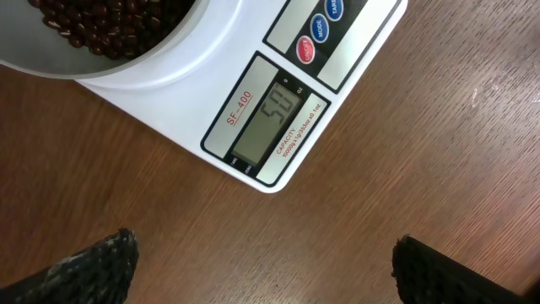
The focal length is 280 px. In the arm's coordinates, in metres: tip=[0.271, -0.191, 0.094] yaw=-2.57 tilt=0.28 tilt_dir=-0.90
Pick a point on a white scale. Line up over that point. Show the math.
White scale: at (240, 91)
Where the gripper would land: (273, 180)
Error right in the picture ≈ -0.020 m
Error up in the picture ≈ 0.057 m
Picture right, in the arm's axes = (cos(yaw), sin(yaw)) = (cos(-2.57), sin(-2.57)) = (-0.841, -0.541)
Picture up, in the arm's axes = (-sin(yaw), cos(yaw)) = (0.541, -0.841)
Move = error right × picture right + error up × picture up = -0.020 × (-0.841, -0.541) + 0.057 × (0.541, -0.841) = (0.048, -0.037) m
Goal = tip + move = (0.271, -0.191) + (0.048, -0.037) = (0.319, -0.228) m
Distance to move = √(0.048² + (-0.037)²) = 0.061 m
Lined up before the move (within 0.02 m)? 0.061 ≥ 0.02, so no
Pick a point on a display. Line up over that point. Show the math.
Display: at (272, 116)
Where the gripper would land: (273, 180)
Error right in the picture ≈ -0.001 m
Error up in the picture ≈ 0.041 m
Picture right, in the arm's axes = (cos(yaw), sin(yaw)) = (cos(-2.57), sin(-2.57)) = (-0.841, -0.541)
Picture up, in the arm's axes = (-sin(yaw), cos(yaw)) = (0.541, -0.841)
Move = error right × picture right + error up × picture up = -0.001 × (-0.841, -0.541) + 0.041 × (0.541, -0.841) = (0.023, -0.034) m
Goal = tip + move = (0.271, -0.191) + (0.023, -0.034) = (0.294, -0.225) m
Distance to move = √(0.023² + (-0.034)²) = 0.041 m
Lined up before the move (within 0.02 m)? 0.041 ≥ 0.02, so no
